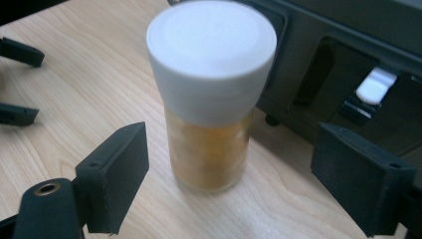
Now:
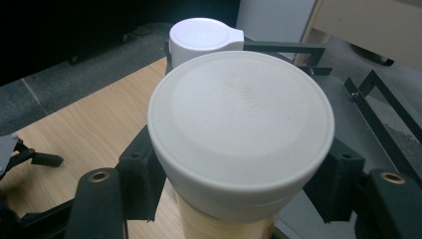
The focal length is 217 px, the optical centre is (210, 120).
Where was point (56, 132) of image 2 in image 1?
[35, 33]
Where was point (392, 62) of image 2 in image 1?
out of view
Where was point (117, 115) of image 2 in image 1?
[116, 15]
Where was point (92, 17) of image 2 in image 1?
out of view
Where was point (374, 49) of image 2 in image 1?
out of view
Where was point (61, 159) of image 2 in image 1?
[40, 53]
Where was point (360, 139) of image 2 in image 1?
out of view
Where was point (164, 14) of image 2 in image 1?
out of view
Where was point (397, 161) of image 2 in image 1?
out of view
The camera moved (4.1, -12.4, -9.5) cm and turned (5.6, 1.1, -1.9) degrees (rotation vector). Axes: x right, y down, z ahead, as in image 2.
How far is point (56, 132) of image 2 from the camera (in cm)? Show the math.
Same point in image 1: (35, 33)
Lens distortion: small
With the camera's turn undone = (35, 33) rotated by (-5.6, -1.1, 1.9) degrees = (37, 50)
Disparity in y = 50 - 132 = -82 px
Pixels from centre = 50 - 120 = -70 px
Depth = (focal length * move down - pixels from centre * move ahead) / disparity = (217 * (-12.4) - (-70) * (-9.5)) / (-82) = (-2690.8 - 665) / (-82) = -3355.8 / (-82) = 40.9 cm
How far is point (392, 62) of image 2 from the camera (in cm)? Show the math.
Same point in image 1: out of view, so can't triangulate
Estimated depth ~ 164.0 cm
